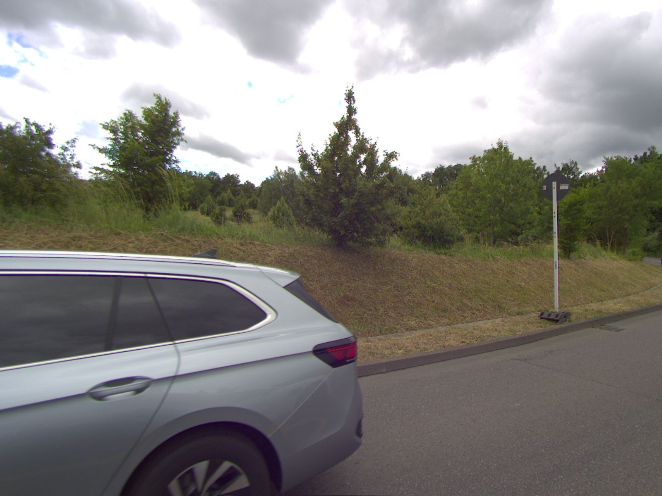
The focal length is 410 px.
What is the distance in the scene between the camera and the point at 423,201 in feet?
42.0

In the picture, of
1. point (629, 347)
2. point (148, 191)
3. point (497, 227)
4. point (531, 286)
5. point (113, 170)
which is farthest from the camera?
point (497, 227)

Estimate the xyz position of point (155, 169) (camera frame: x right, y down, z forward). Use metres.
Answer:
(-4.27, -1.85, 10.14)

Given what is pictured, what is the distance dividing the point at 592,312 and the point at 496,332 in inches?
156

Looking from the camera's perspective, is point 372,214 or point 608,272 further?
point 608,272

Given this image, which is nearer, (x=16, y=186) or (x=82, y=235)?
(x=82, y=235)

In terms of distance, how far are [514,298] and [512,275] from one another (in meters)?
1.67

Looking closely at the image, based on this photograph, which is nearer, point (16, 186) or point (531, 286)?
point (16, 186)

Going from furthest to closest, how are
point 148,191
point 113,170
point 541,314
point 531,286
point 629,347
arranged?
1. point 531,286
2. point 148,191
3. point 113,170
4. point 541,314
5. point 629,347

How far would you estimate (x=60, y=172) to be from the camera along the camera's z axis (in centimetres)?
812

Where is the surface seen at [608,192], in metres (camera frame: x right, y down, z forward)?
(18.47, -3.53, 26.35)

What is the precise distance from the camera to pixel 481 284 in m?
10.3

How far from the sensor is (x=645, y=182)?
2831 cm

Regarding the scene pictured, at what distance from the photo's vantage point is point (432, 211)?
1278 cm

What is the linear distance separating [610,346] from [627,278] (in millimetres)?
11908

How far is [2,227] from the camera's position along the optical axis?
6.58 m

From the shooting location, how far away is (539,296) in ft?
35.5

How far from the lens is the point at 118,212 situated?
316 inches

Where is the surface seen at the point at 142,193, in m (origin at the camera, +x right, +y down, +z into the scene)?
(-4.62, -1.29, 10.24)

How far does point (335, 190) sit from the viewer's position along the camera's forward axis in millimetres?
9433

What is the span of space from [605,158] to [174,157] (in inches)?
1318

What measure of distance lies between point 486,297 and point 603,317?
2692 mm

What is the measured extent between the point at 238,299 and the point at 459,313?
6.64m
